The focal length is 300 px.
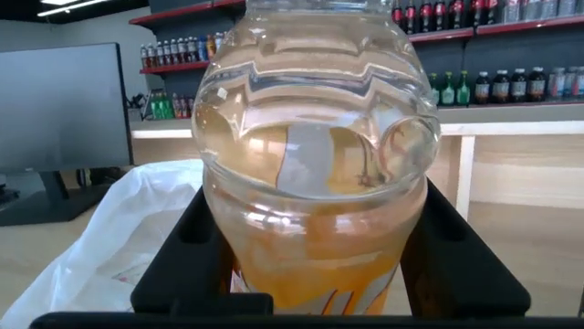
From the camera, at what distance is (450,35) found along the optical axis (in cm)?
175.1

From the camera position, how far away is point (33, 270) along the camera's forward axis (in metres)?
0.495

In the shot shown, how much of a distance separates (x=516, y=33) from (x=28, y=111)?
7.353 feet

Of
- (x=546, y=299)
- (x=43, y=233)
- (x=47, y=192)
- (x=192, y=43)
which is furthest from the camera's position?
(x=192, y=43)

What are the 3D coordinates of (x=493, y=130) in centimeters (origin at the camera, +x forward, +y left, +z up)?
(42.2, -28.5, 4.8)

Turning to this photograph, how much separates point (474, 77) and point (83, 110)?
6.714 feet

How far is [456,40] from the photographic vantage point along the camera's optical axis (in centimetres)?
183.5

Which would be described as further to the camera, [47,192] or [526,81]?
[526,81]

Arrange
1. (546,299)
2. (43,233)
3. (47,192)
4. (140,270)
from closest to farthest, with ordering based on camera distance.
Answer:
(546,299) < (140,270) < (43,233) < (47,192)

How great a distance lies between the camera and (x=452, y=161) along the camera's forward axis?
1.578 ft

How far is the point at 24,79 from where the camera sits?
0.657 m

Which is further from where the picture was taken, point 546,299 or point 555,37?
point 555,37

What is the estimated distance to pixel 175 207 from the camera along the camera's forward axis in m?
0.575

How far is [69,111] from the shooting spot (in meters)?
0.685

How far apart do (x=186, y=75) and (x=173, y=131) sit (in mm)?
2018

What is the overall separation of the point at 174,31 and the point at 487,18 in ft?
6.926

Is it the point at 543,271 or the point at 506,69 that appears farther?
the point at 506,69

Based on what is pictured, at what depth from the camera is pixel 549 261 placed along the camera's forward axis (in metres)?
0.402

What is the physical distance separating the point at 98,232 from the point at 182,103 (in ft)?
7.163

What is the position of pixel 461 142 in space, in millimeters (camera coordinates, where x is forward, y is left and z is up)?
(451, -256, 34)

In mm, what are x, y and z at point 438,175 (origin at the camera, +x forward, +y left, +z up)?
(542, -266, -19)

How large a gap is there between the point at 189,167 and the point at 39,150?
444 millimetres

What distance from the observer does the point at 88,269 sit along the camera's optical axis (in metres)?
0.431
